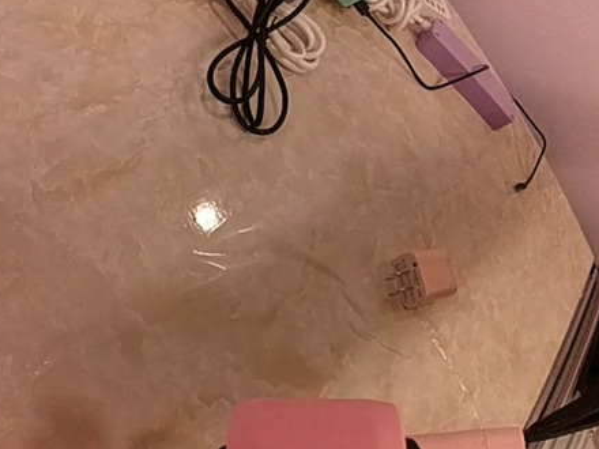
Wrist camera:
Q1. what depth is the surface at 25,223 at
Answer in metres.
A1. 0.230

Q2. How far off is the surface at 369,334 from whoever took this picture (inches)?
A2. 13.5

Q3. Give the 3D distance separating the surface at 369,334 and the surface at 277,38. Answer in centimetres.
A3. 23.3

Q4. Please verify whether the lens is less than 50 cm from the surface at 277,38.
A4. Yes.

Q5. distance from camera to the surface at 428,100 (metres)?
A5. 0.503

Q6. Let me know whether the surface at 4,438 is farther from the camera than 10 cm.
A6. Yes.

